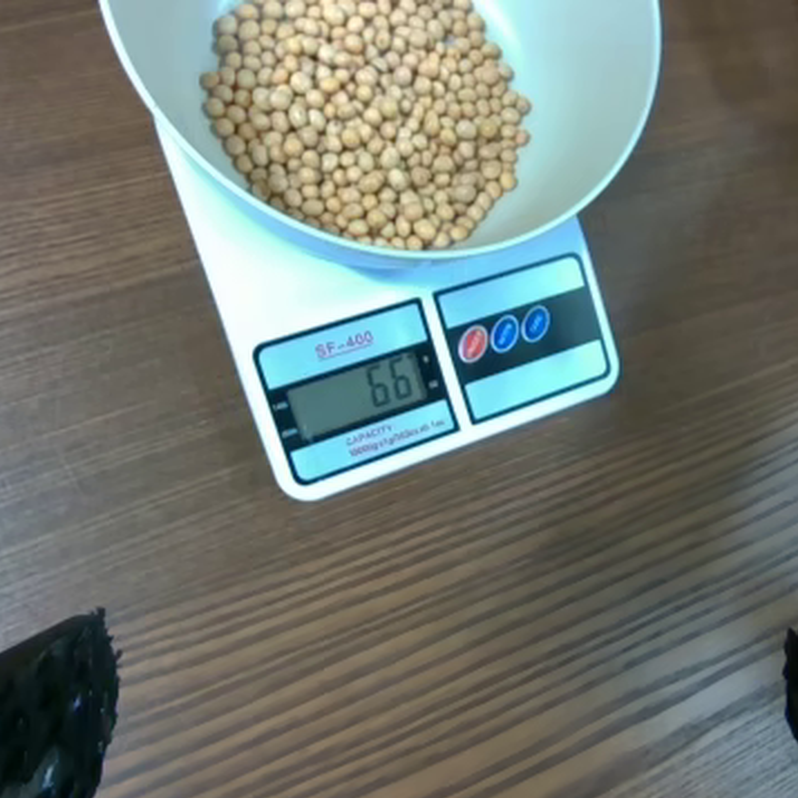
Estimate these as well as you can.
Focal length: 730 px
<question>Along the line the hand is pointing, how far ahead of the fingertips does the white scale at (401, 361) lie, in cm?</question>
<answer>19.3 cm</answer>
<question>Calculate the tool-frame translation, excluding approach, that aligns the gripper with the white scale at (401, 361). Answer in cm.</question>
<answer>left: 2.7 cm and down: 3.8 cm</answer>
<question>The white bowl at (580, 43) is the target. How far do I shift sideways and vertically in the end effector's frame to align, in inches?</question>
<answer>right: 1.6 in and up: 2.9 in</answer>
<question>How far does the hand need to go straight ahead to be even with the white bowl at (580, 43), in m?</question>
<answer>0.227 m</answer>
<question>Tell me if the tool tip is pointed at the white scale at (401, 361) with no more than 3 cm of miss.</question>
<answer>no</answer>
